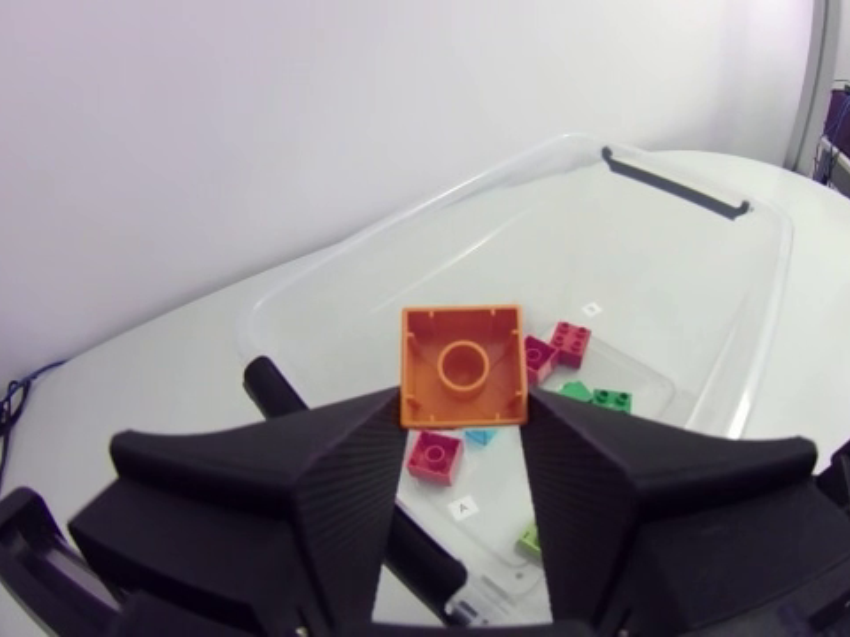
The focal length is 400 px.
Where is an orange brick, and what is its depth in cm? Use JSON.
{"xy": [464, 368], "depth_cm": 10.1}
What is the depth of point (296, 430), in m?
0.060
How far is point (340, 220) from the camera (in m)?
0.512
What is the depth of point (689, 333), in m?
0.358
